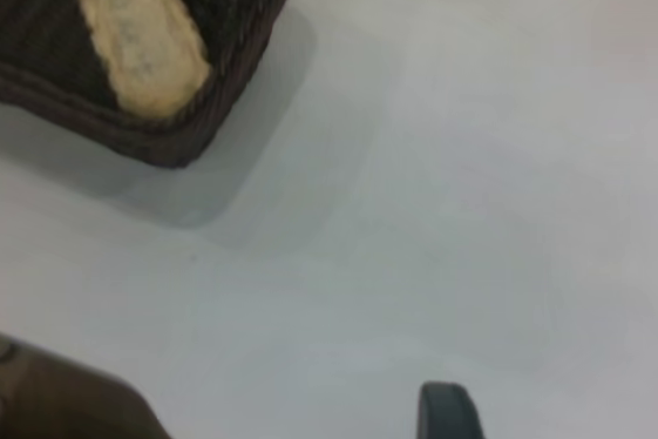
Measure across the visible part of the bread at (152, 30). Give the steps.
Physical size ~ 6.2 cm
Edges: (98, 54), (189, 15)
Size in the image = sqrt((189 - 98)**2 + (54 - 15)**2) = 99 px
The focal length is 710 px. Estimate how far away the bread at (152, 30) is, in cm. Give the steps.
Depth = focal length * physical size / size in the image = 710 * 6.2 / 99 = 44.5 cm
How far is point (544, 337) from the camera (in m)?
0.436
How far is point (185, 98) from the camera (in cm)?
43.5
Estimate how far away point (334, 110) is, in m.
0.498
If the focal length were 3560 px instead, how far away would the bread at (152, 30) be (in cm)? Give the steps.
Depth = focal length * physical size / size in the image = 3560 * 6.2 / 99 = 222.9 cm
